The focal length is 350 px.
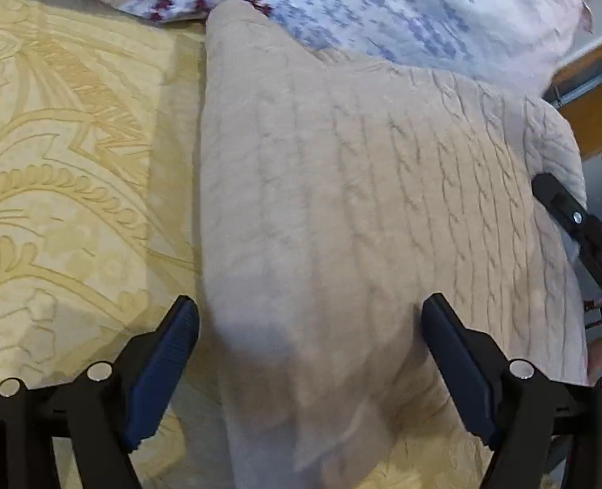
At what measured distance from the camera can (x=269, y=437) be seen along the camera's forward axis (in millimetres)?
101

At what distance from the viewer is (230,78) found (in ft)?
0.46

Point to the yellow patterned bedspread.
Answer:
(1, 182)

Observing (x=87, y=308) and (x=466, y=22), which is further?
(x=466, y=22)

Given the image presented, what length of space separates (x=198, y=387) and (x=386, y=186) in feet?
0.36

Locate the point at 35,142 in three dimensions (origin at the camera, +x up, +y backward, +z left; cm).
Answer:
(3.6, -10.3, 10.4)

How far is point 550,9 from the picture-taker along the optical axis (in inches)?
9.12

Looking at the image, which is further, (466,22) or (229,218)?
(466,22)

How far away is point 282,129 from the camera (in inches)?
5.14

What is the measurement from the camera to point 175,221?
0.459 ft

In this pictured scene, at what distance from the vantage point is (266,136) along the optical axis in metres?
0.13

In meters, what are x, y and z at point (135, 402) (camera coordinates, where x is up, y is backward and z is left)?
(-0.037, -0.069, 0.038)

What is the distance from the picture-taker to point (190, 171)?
0.502ft

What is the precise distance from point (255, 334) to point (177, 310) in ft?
0.08

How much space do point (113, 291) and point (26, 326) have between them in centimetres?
3.6

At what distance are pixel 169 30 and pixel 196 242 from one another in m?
0.13

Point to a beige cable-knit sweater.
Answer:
[359, 193]

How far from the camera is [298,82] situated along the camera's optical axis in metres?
0.14
